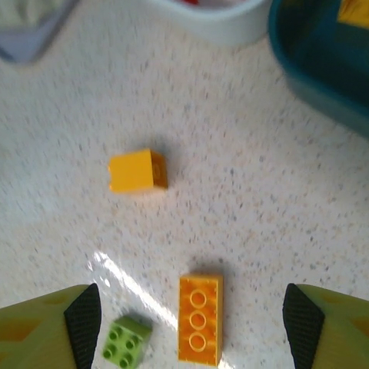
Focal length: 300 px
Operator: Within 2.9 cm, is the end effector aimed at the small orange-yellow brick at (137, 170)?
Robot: nope
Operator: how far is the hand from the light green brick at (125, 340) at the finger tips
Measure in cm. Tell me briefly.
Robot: My estimate: 18 cm.
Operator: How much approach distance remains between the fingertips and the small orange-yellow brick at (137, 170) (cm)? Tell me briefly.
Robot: Around 16 cm forward.
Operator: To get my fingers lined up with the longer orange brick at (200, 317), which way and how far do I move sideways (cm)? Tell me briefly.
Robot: About 1 cm to the right, I think.
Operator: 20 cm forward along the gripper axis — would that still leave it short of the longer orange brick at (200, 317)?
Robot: nope
